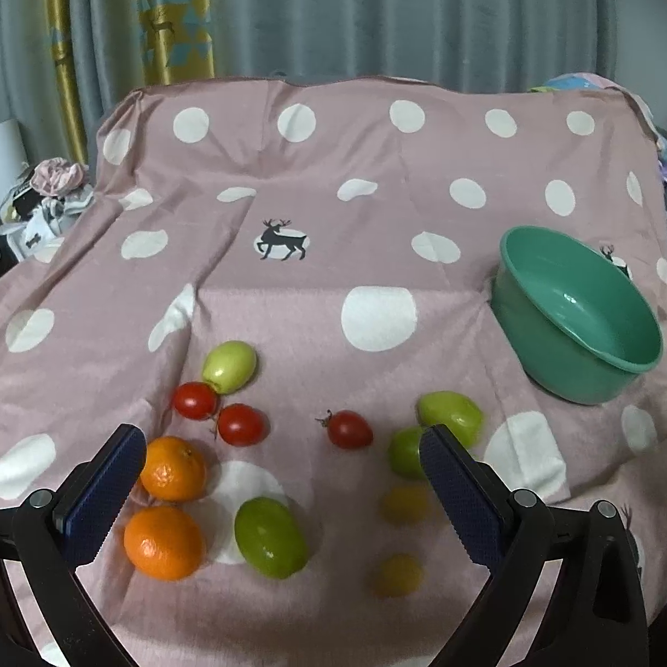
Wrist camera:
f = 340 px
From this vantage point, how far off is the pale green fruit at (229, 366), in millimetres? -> 243
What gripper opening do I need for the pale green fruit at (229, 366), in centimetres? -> 3.7
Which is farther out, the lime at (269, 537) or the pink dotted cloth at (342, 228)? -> pink dotted cloth
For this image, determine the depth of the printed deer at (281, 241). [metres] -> 0.414
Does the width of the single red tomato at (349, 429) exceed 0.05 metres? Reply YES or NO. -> NO.
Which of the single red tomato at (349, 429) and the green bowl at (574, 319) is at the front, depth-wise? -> single red tomato
